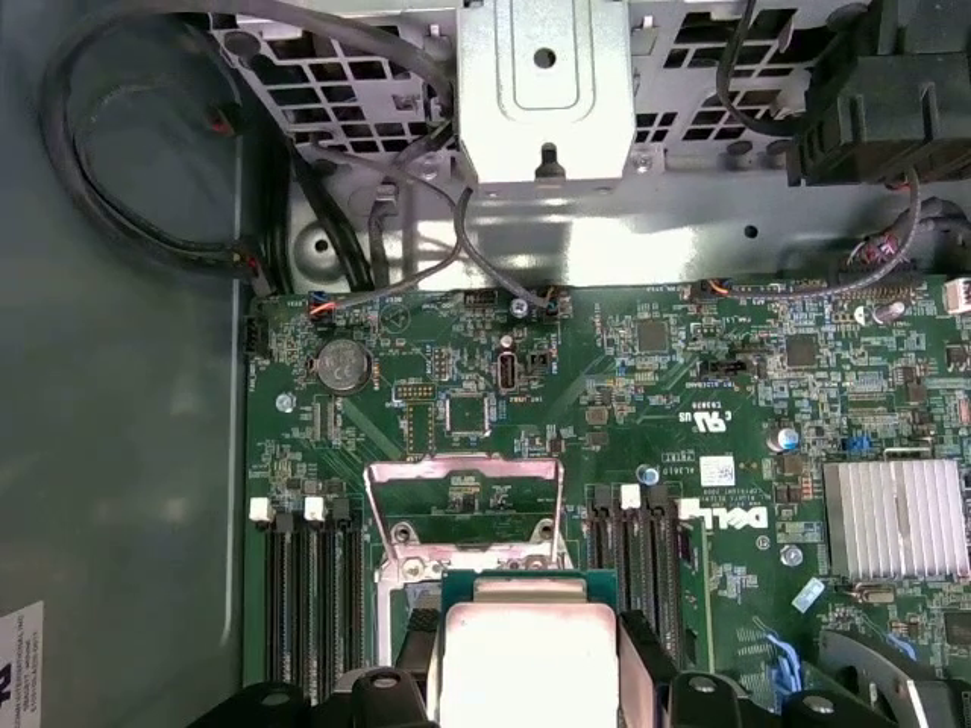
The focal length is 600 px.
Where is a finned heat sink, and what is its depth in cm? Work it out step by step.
Pixel: (897, 520)
Opposite edges: (894, 461), (899, 577)
Size in pixels = √((899 − 894)² + (577 − 461)²) = 116 px
True size ≈ 4.2 cm
Distance = focal length × true size / size in pixels = 600 × 4.2 / 116 = 21.7 cm
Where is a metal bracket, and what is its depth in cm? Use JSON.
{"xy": [543, 90], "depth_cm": 16.4}
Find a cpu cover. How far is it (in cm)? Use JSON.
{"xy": [455, 469], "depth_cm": 22.5}
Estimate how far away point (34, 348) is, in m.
0.135
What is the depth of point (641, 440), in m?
0.234
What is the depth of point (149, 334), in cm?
18.0
